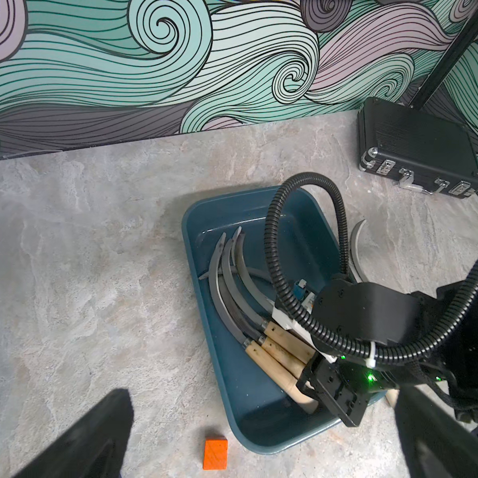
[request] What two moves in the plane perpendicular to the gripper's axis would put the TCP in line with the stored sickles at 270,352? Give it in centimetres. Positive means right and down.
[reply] 1.0, 24.3
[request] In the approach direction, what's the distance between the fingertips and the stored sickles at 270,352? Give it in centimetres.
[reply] 23.6
